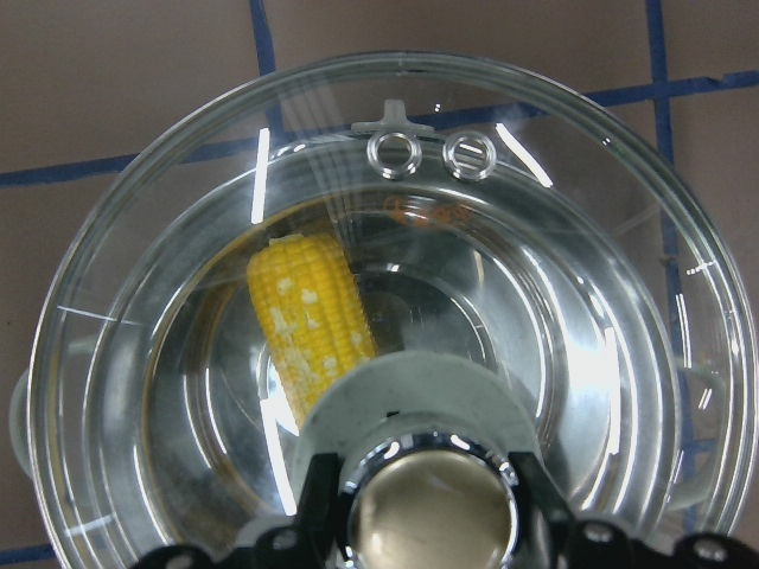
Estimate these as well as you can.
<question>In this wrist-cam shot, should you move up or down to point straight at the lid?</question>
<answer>up</answer>
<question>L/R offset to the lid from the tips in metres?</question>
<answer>right 0.038</answer>
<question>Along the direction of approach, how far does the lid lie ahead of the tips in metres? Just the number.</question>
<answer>0.070</answer>
